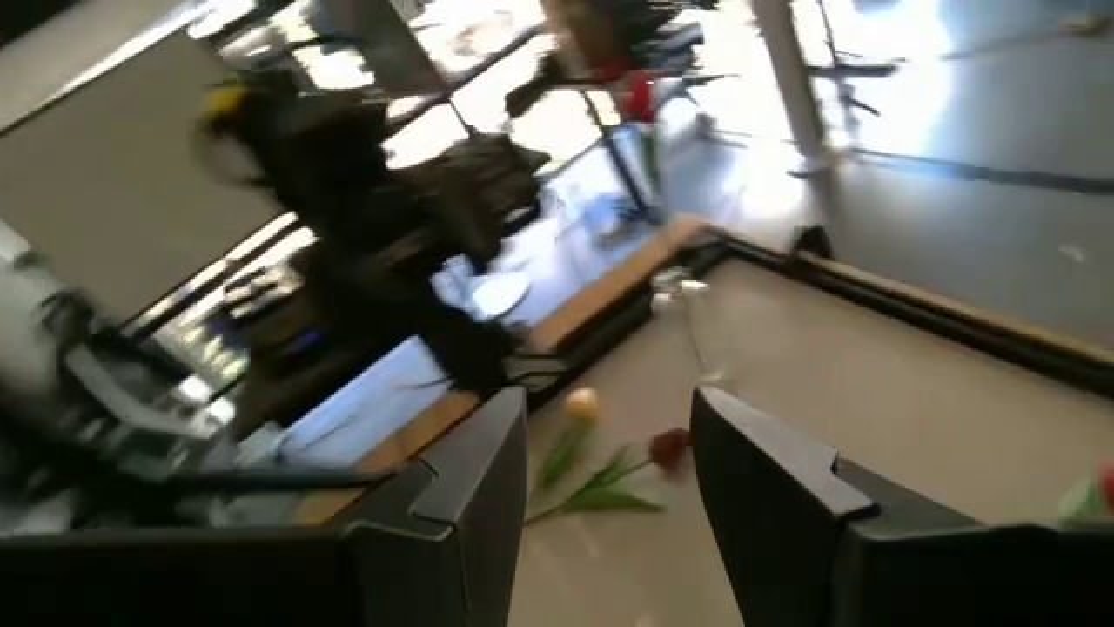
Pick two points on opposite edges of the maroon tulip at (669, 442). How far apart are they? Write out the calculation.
Real span ≈ 4.1 cm
Opposite edges: (659, 467), (676, 429)
Span in pixels = √((676 - 659)² + (467 - 429)²) = 42 px
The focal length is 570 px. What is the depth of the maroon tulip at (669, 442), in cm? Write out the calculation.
Depth = focal length · real span / span in pixels = 570 · 4.1 / 42 = 55.6 cm
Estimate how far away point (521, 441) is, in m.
0.087
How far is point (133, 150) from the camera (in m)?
2.634
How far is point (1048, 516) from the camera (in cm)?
37.7
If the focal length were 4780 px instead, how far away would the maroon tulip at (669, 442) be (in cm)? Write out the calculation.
Depth = focal length · real span / span in pixels = 4780 · 4.1 / 42 = 466.6 cm
